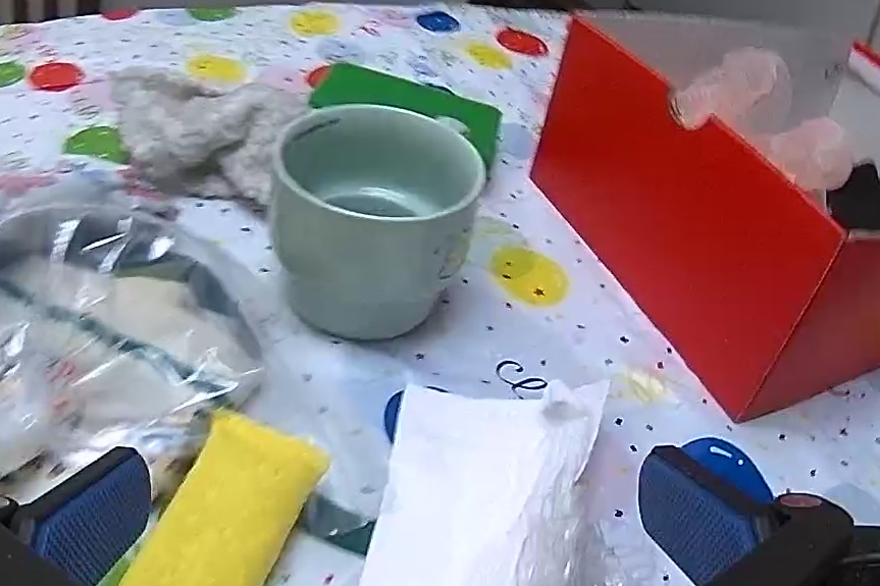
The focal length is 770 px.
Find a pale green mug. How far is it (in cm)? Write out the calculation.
Pixel: (377, 193)
Edge pixels: (338, 336), (395, 107)
Apparent span = √((395 − 338)² + (336 − 107)²) = 236 px
True span ≈ 10.3 cm
Distance from the camera = focal length × true span ÷ apparent span = 770 × 10.3 ÷ 236 = 33.6 cm
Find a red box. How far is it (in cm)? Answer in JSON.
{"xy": [779, 303], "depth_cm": 27.8}
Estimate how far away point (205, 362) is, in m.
0.27
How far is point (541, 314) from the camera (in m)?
0.35
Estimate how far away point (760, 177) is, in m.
0.28
